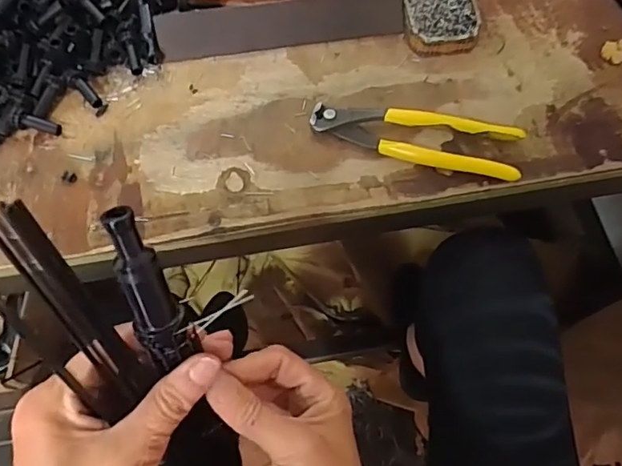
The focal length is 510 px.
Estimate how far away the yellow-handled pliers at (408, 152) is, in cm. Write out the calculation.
Opposite edges: (314, 131), (516, 167)
True span across the view: about 16.4 cm
Span in the image = sqrt((516 - 314)^2 + (167 - 131)^2) = 205 px
Depth = focal length * true span / span in the image = 510 * 16.4 / 205 = 40.8 cm
